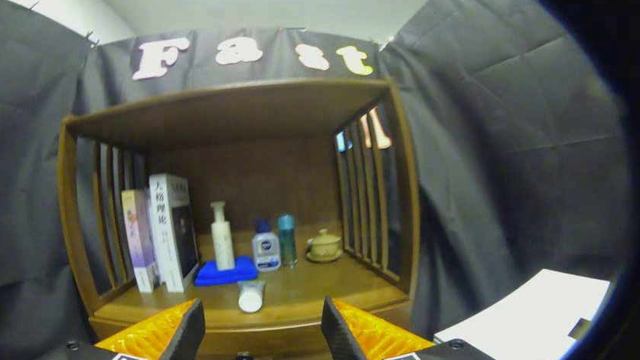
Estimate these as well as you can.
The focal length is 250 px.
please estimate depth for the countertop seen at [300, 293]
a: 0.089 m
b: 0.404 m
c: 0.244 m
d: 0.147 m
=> b
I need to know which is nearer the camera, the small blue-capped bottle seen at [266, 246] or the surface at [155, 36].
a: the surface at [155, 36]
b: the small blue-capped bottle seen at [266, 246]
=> b
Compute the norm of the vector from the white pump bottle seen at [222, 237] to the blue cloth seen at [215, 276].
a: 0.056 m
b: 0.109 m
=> b
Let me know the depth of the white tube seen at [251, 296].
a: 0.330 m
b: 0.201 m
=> a
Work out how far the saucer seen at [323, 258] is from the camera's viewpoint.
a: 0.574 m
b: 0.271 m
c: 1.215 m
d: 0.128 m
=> a
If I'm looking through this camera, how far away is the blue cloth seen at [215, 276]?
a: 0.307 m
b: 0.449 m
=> b
